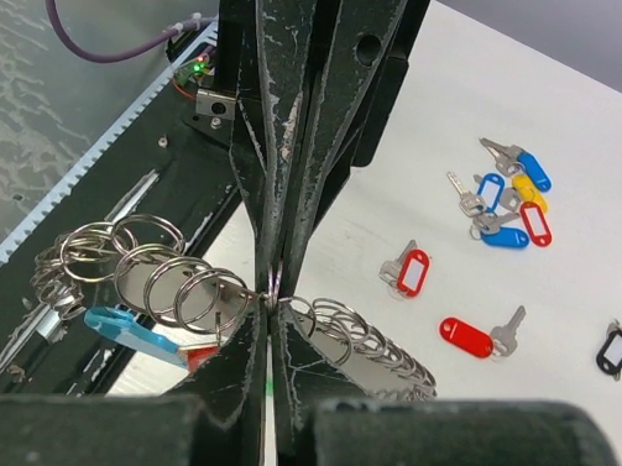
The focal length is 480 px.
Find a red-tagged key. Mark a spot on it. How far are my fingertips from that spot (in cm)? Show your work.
Where the fingertips would meet: pixel (270, 310), depth: about 14.9 cm
Red-tagged key: pixel (459, 334), depth: about 41.1 cm
Forward = object depth - fingertip depth = 41.1 - 14.9 = 26.2 cm
Right of the fingertips: about 15.8 cm
Down from the fingertips: about 5.0 cm
Distance = sqrt(forward^2 + right^2 + down^2) = sqrt(26.2^2 + 15.8^2 + 5.0^2) = 31.0 cm
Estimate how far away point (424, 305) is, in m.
0.422
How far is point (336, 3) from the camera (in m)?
0.149
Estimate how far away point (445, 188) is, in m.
0.480
